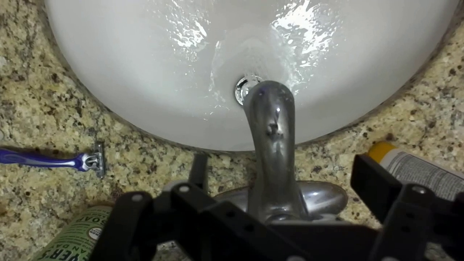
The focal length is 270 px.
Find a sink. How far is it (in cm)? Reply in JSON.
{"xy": [137, 83], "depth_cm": 28.3}
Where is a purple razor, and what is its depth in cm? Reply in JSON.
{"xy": [44, 160], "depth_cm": 26.3}
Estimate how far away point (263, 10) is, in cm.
25.8
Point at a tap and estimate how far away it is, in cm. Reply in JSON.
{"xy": [274, 145], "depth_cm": 20.4}
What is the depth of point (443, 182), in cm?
19.2
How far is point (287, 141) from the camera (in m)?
0.20
